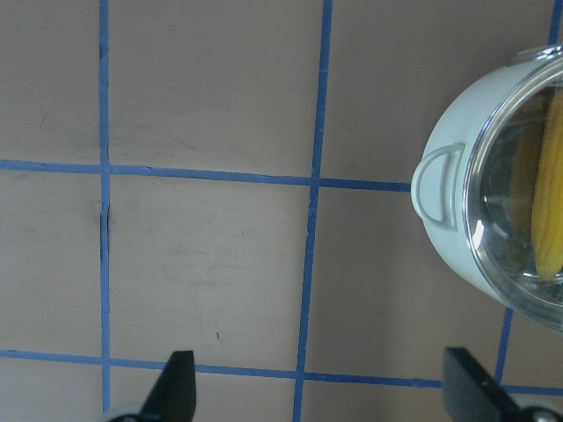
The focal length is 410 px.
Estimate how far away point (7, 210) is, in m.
0.473
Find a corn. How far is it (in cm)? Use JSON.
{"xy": [548, 195], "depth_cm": 37.9}
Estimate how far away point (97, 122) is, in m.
0.454
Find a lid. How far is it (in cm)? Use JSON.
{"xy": [513, 184], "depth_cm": 42.4}
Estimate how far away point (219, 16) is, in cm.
43.4
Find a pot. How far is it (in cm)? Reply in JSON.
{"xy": [476, 157], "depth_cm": 31.8}
